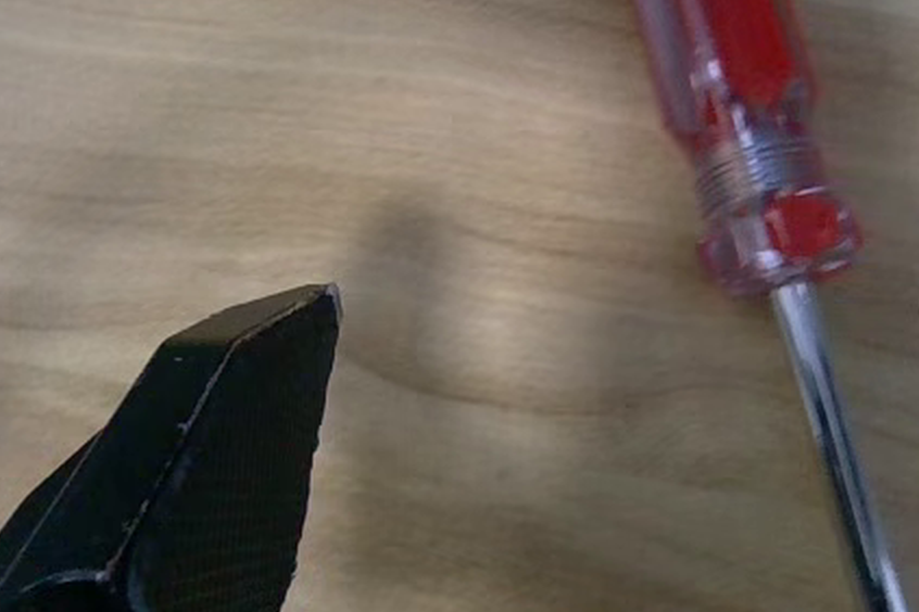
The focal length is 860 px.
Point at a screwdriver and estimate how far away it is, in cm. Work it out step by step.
Pixel: (724, 40)
Endpoints: (710, 273), (856, 230)
Apparent span = √((856 - 710)² + (273 - 230)²) = 152 px
True span ≈ 2.1 cm
Distance from the camera = focal length × true span / apparent span = 860 × 2.1 / 152 = 11.9 cm
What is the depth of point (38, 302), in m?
0.131
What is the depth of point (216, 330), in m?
0.080
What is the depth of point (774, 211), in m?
0.117
